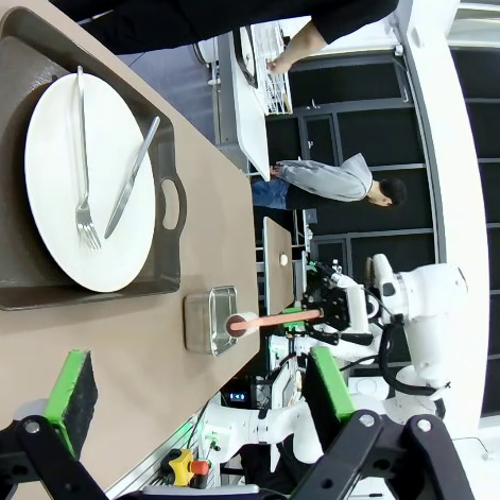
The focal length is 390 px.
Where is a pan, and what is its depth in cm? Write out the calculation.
Position in the image: (202, 323)
Edges: (209, 290), (209, 354)
Size in the image = 354 - 290 = 64 px
Actual size ≈ 11.1 cm
Distance from the camera = focal length * actual size / size in the image = 390 * 11.1 / 64 = 67.6 cm
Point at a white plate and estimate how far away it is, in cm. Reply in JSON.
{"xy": [49, 171], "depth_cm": 36.1}
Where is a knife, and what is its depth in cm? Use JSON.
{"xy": [132, 182], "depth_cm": 50.5}
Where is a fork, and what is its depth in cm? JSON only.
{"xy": [83, 150], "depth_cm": 41.0}
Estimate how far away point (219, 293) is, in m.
0.75
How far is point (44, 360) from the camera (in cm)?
35.6
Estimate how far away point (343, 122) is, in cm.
407.4
